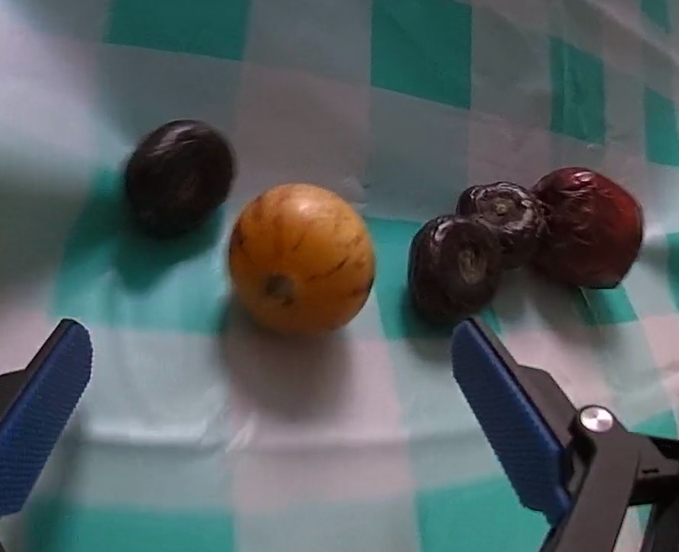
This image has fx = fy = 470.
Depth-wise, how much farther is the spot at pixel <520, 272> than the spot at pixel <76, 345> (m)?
0.115
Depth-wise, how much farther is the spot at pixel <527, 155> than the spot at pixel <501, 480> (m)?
0.078
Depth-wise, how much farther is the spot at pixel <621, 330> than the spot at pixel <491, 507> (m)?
0.076
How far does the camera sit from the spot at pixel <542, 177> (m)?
0.214
